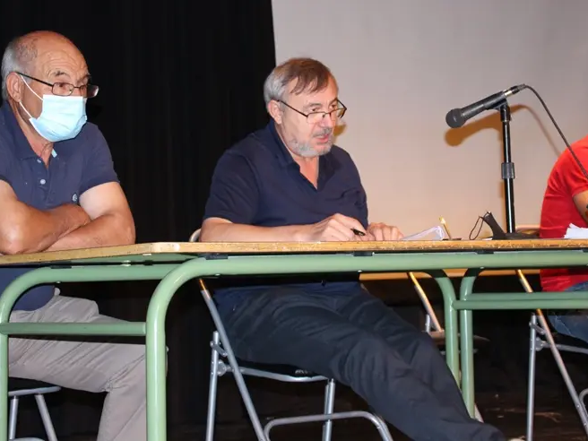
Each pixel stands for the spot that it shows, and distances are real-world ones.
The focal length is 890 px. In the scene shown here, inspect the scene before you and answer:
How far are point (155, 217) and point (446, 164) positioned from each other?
1.33 metres

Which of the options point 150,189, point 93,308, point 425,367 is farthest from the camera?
point 150,189

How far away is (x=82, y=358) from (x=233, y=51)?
6.28 ft

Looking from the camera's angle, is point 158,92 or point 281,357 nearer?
point 281,357

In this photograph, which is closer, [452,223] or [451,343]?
[451,343]

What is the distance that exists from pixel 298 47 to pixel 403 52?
50 cm

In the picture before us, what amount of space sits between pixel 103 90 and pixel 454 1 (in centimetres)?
168

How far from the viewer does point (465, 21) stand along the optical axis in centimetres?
411

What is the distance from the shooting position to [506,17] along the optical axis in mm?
4163

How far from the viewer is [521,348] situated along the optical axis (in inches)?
172

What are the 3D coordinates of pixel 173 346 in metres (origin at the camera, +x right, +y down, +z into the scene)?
(-0.50, 0.52, 3.68)

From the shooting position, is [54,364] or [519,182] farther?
[519,182]

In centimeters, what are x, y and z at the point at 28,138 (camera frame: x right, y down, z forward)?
(-68, -21, 233)

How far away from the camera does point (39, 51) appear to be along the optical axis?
2.33 m

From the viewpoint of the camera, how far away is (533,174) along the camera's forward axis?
411 centimetres

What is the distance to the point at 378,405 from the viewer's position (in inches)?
70.5

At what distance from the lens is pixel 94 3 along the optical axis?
3.57 m

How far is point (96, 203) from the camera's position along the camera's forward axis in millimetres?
2386

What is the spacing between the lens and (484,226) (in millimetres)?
3957

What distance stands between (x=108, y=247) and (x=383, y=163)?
8.21 feet

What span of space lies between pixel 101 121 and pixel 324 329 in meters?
1.92

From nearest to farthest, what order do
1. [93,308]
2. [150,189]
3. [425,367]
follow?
[425,367] → [93,308] → [150,189]

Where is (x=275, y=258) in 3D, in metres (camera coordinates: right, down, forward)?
(-0.03, 0.07, 1.63)
